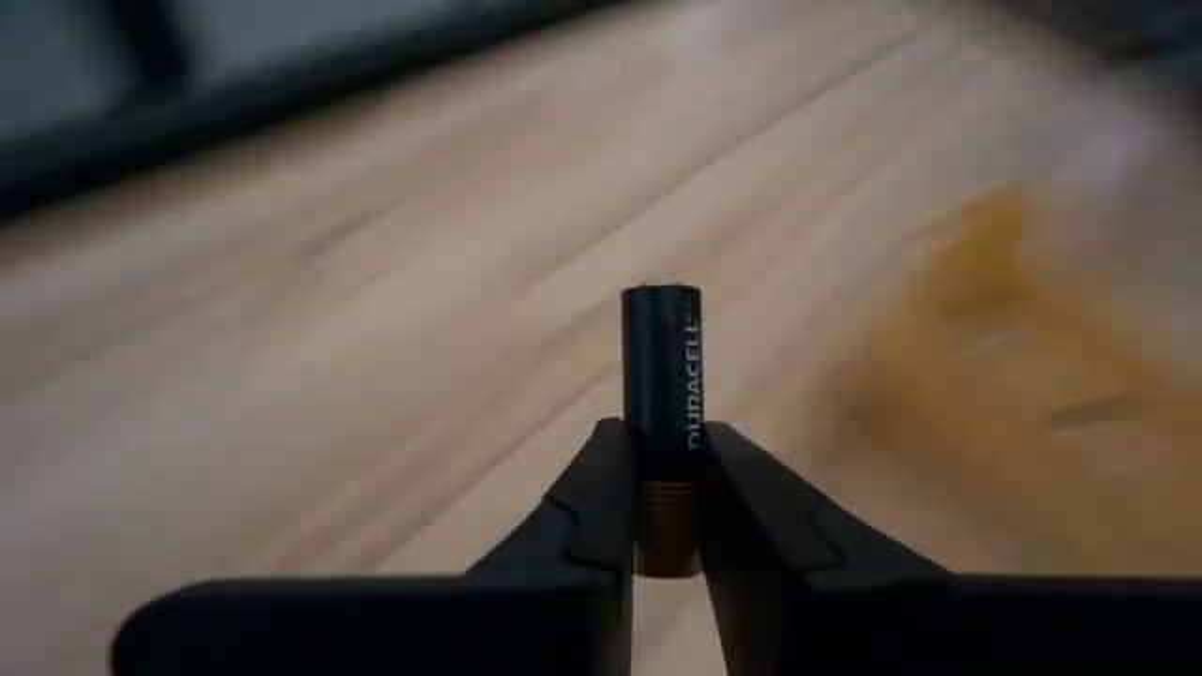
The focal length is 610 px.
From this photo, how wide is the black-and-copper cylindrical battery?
~1.2 cm
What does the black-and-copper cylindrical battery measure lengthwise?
~4.6 cm
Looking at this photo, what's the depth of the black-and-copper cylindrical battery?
~10.2 cm
